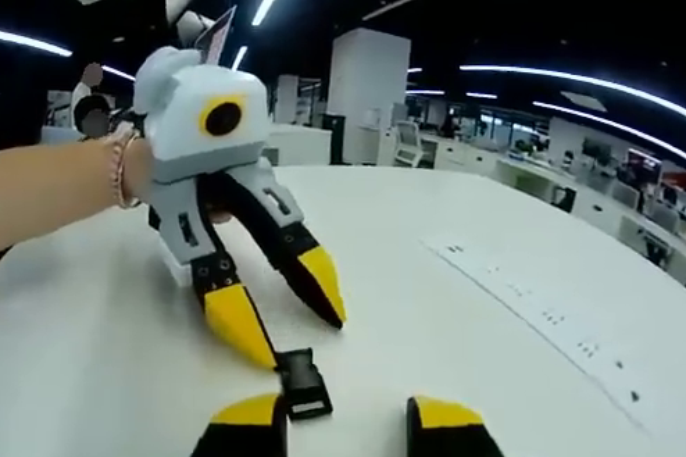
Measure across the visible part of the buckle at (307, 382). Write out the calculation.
Real size ≈ 2.0 cm
Edge pixels: (282, 389), (323, 378)
Size in the image = √((323 − 282)² + (389 − 378)²) = 42 px
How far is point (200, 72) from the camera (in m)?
0.126
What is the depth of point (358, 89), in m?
3.548
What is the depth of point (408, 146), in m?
2.769
